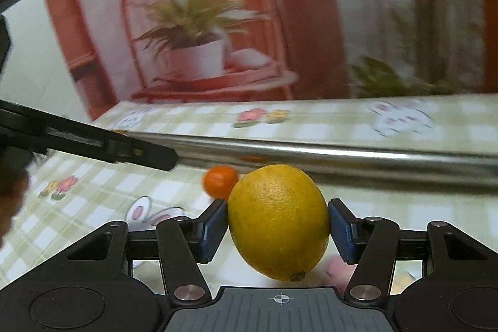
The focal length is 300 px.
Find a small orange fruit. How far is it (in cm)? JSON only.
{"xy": [219, 179], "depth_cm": 27.0}
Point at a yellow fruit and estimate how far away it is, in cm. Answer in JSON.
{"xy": [277, 210], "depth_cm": 12.3}
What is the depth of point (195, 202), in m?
0.28
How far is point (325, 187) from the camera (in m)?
0.26
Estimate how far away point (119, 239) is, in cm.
7.4
